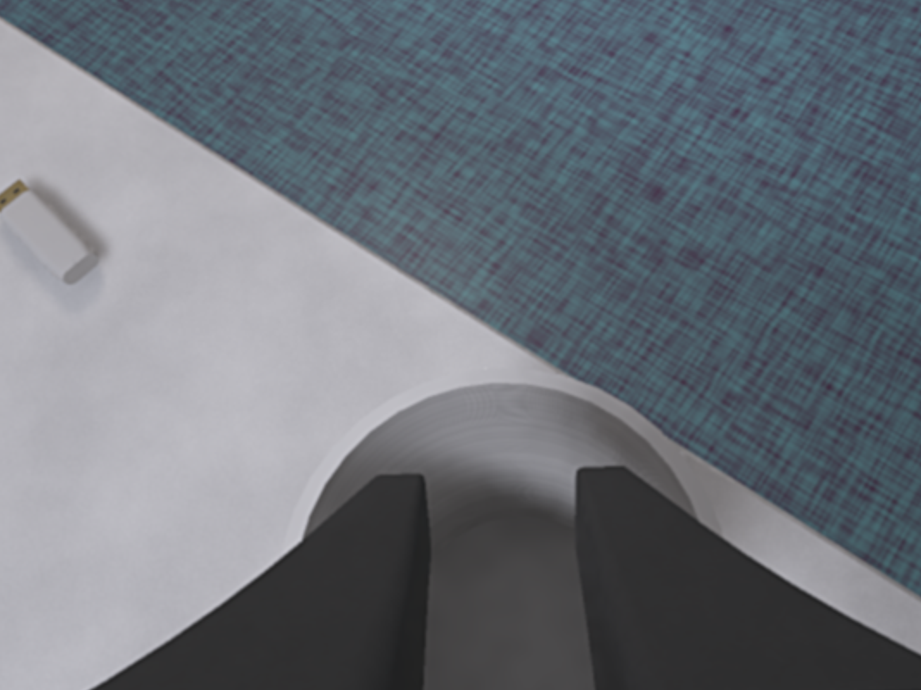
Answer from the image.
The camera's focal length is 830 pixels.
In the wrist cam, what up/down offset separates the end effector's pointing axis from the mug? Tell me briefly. Shift 105 millimetres down to line up.
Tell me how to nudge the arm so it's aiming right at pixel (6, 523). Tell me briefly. I'd say 157 millimetres left and 110 millimetres down.
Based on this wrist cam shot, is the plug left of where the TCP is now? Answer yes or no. yes
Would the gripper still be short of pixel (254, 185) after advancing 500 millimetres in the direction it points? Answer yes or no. no
